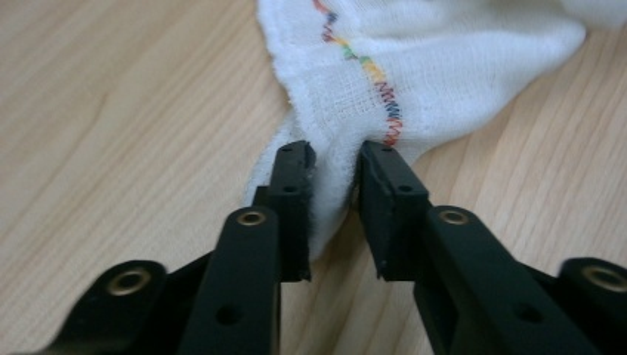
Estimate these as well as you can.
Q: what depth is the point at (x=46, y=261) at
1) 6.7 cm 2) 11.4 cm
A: 2
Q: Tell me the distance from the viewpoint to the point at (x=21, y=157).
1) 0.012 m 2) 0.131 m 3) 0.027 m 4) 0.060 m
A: 2
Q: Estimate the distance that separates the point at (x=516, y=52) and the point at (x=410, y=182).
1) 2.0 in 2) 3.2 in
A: 2
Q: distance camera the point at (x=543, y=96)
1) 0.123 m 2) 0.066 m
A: 1
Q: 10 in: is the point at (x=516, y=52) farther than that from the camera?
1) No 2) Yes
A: 1
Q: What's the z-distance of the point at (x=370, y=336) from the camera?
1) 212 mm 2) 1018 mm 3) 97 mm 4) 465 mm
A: 3
